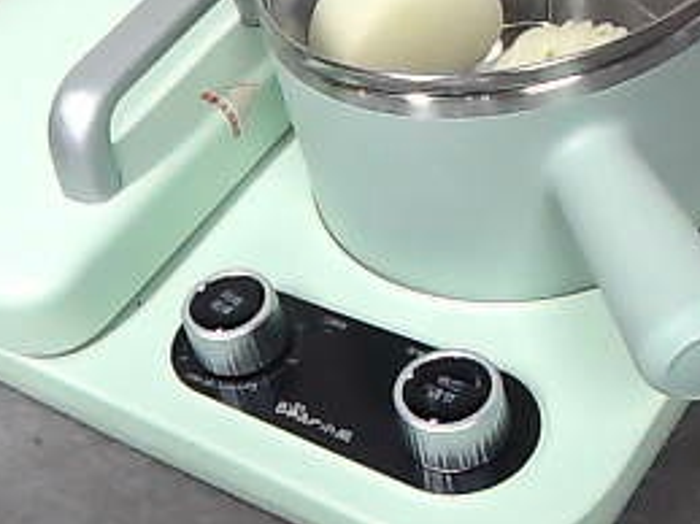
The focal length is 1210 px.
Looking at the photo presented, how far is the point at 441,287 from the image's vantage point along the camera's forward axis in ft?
1.367

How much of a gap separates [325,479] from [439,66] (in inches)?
5.92

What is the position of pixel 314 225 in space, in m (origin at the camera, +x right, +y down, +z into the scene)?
(-0.013, -0.014, 0.457)

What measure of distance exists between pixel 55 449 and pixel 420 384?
177mm

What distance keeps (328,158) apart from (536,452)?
4.64 inches

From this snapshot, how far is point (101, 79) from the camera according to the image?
42.6 centimetres

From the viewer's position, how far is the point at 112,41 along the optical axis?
0.437 m

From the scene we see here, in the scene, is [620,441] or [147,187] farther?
[147,187]

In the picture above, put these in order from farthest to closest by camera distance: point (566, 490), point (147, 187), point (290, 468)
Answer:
point (147, 187)
point (290, 468)
point (566, 490)

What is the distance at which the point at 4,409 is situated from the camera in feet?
1.628

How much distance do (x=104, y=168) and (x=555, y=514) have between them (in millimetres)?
197

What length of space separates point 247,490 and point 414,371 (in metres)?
0.072

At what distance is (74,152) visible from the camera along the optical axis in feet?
1.402

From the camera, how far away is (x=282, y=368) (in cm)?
40.7

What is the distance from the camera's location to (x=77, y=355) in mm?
432

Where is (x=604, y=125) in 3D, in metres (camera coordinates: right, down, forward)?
(0.072, -0.038, 0.365)

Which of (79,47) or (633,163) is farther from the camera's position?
(79,47)

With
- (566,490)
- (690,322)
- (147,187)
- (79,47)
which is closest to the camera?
(690,322)

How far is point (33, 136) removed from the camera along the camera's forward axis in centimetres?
47.0

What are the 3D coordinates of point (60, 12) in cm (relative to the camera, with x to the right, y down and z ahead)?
(-12.5, -10.8, 53.1)

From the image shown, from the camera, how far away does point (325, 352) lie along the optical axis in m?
0.409

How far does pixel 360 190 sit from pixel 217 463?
101 mm
